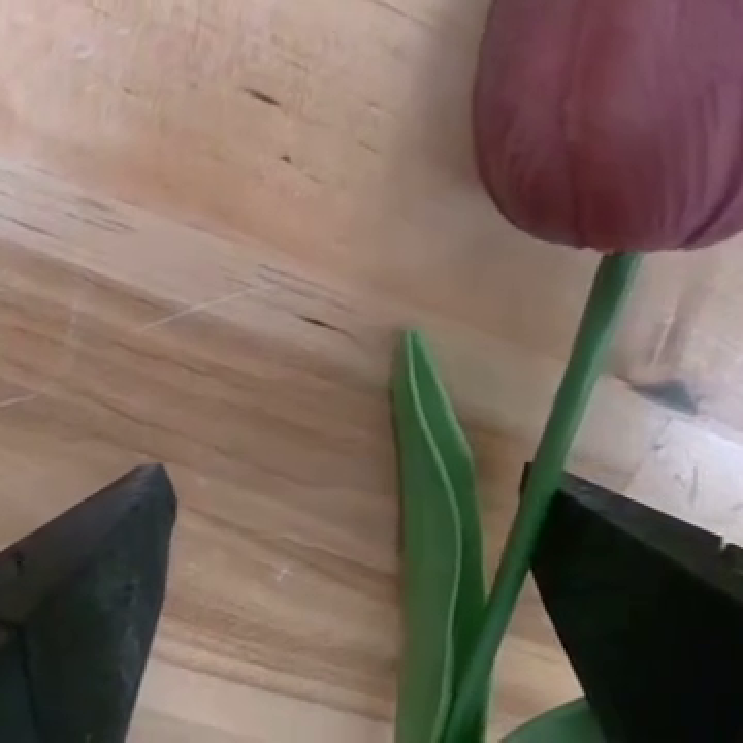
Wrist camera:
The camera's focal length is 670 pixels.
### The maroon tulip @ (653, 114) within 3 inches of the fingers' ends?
yes

